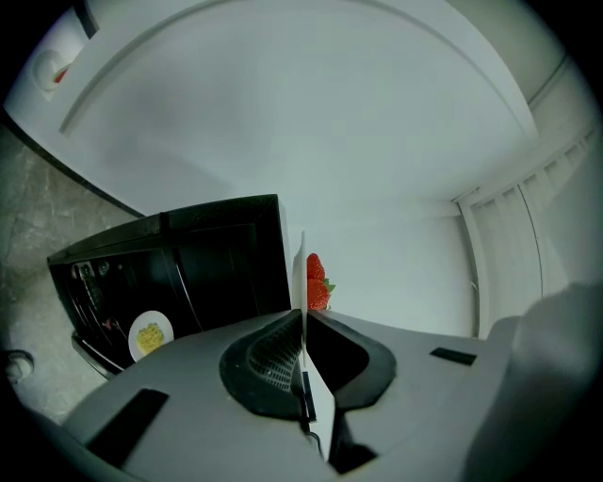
> Work out how far point (x=335, y=111) is from the camera's viewpoint. (in cm)
37.4
> What distance is point (x=417, y=243) from the camera at in cm?
95.4
> How far does point (x=364, y=267) sit from point (x=335, y=111) in cm?
85.8
> Find the depth of point (x=415, y=279). (in cm)
89.7
> Depth check: which is nearer the camera, point (x=364, y=267) or point (x=380, y=148)?
point (x=380, y=148)
